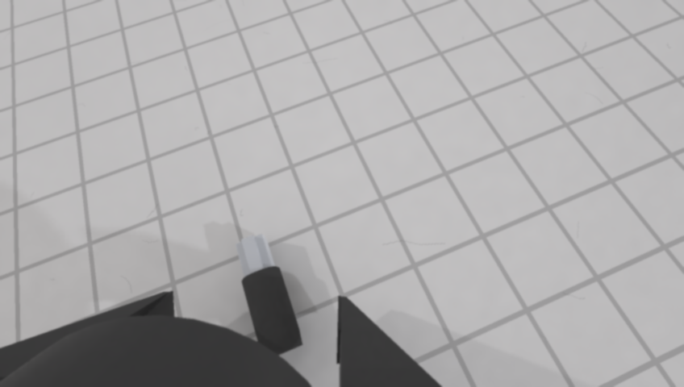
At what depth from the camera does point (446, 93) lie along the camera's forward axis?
17.4 cm

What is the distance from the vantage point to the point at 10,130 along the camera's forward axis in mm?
180

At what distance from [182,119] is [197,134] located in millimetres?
13

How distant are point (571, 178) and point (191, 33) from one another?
21.9 centimetres

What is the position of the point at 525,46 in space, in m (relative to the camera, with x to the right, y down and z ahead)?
(0.100, -0.080, 0.183)

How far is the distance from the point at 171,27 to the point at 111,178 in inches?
3.99

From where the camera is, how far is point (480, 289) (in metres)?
0.136

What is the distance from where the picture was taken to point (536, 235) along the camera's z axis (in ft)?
0.470

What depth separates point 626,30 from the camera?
0.183 meters

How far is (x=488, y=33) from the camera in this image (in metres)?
0.188

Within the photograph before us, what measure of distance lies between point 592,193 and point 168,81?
0.221 m

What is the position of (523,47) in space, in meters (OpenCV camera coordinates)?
(0.099, -0.080, 0.183)

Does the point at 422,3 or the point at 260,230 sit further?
the point at 422,3

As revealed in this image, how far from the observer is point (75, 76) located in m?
0.192

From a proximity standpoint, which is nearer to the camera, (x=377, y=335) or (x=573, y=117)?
(x=377, y=335)

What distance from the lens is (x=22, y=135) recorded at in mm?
178

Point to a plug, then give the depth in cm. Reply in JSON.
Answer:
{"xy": [267, 297], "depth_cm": 12.6}

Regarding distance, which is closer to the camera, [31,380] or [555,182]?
[31,380]
